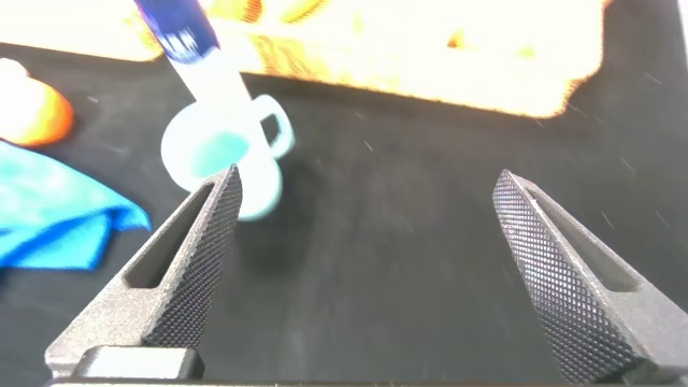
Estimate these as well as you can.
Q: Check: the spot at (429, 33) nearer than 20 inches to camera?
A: Yes.
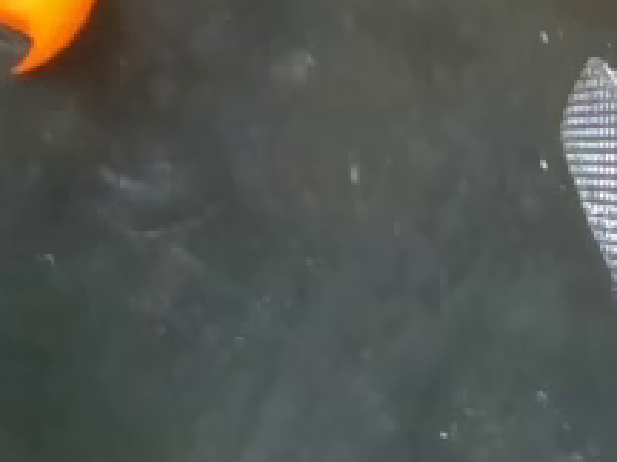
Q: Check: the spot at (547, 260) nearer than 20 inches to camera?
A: Yes.
